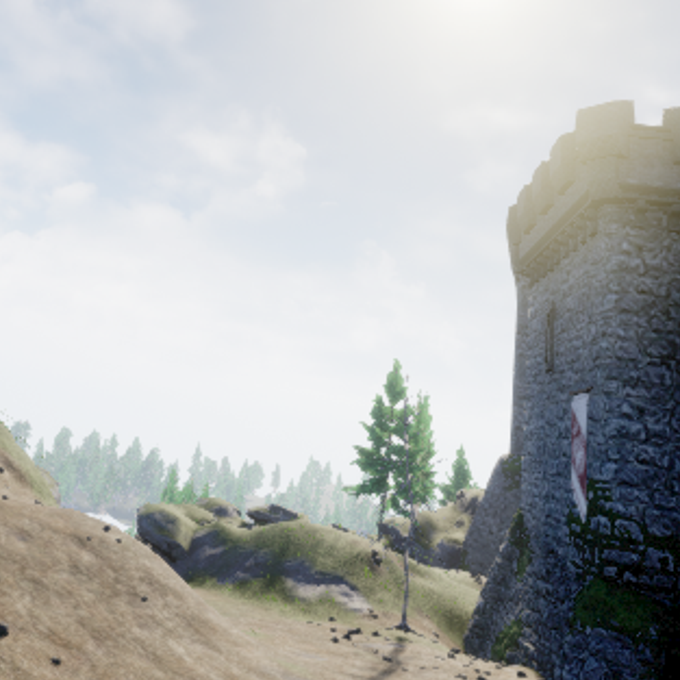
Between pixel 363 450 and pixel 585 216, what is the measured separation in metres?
29.1

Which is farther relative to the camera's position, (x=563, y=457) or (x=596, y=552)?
(x=563, y=457)

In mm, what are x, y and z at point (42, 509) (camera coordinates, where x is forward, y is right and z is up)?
(20470, -8714, -4719)

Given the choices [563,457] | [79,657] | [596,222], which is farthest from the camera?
[563,457]

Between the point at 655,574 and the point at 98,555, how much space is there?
49.1ft

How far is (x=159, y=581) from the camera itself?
19292 mm

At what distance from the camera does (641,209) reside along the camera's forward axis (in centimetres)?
2283

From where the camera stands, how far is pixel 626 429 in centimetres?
2223

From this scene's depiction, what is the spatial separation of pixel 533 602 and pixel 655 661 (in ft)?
20.7

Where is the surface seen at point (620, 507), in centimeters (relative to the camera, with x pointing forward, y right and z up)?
(2194, 762, -431)

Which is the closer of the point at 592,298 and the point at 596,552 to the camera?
the point at 596,552

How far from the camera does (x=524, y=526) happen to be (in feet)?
99.7

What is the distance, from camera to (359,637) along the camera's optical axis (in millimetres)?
26261

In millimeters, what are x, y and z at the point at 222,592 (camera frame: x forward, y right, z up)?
(31543, -5220, -10205)

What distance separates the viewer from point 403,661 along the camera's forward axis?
76.6 ft

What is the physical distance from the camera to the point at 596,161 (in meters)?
23.1

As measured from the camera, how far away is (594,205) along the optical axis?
23680 mm

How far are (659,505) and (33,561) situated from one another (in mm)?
16841

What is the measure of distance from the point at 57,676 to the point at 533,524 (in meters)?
19.7

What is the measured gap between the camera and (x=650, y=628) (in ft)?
68.0

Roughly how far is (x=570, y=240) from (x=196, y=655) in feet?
61.6

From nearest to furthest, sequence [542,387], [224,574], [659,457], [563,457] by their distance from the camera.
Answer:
[659,457], [563,457], [542,387], [224,574]

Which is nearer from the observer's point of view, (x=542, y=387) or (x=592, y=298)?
(x=592, y=298)
